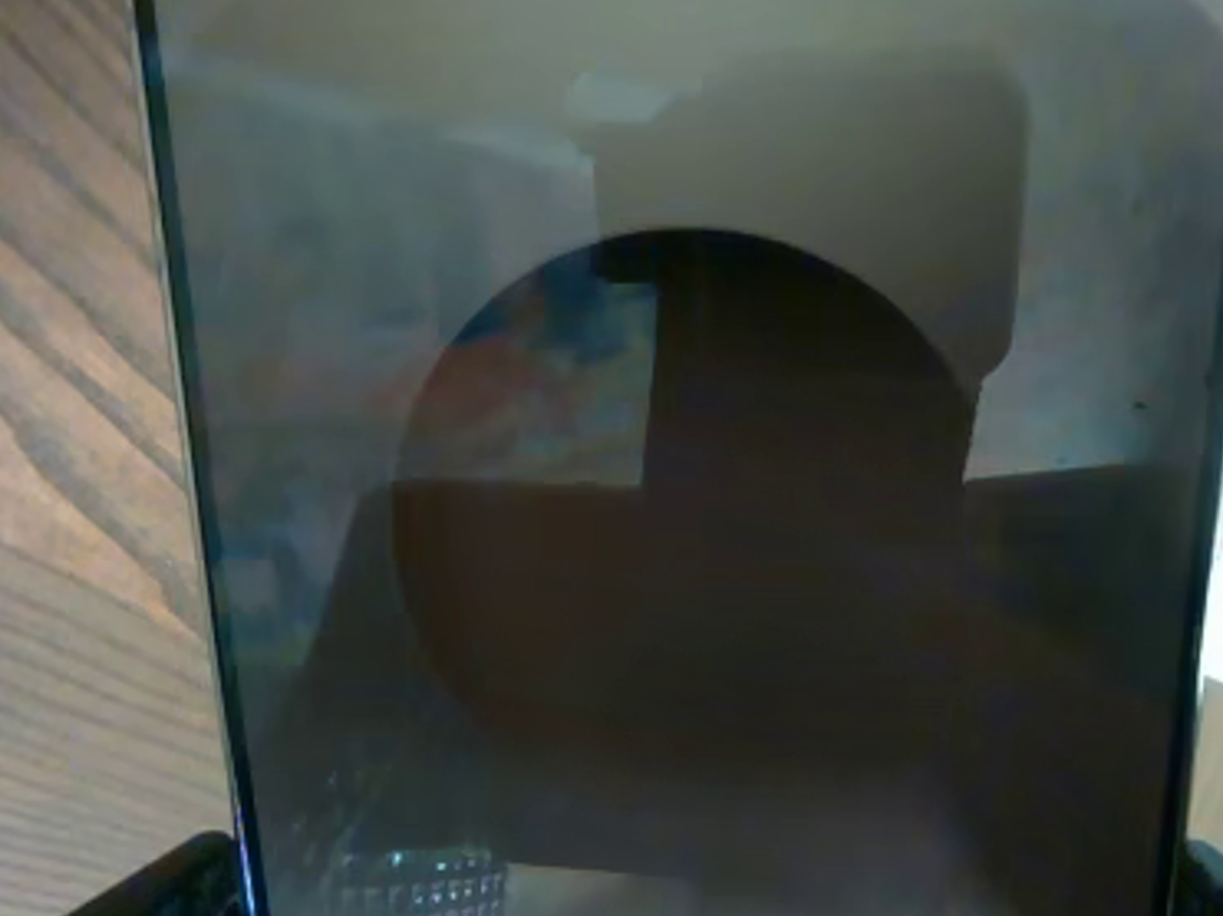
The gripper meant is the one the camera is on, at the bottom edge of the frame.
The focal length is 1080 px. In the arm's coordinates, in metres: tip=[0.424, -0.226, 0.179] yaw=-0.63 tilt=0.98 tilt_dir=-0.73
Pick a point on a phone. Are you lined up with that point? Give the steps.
Phone: pixel (707, 238)
Spot straight below the gripper: (699, 900)
Error right in the picture ≈ 0.010 m
Error up in the picture ≈ 0.056 m
Picture right, in the arm's axes = (cos(yaw), sin(yaw)) = (cos(-0.63), sin(-0.63)) = (0.808, -0.589)
Picture up, in the arm's axes = (-sin(yaw), cos(yaw)) = (0.589, 0.808)
Move = error right × picture right + error up × picture up = 0.010 × (0.808, -0.589) + 0.056 × (0.589, 0.808) = (0.041, 0.039) m
Goal = tip + move = (0.424, -0.226) + (0.041, 0.039) = (0.465, -0.187) m
Length of the move = √(0.041² + 0.039²) = 0.057 m
Lined up (within 0.02 m)? 0.057 ≥ 0.02, so no
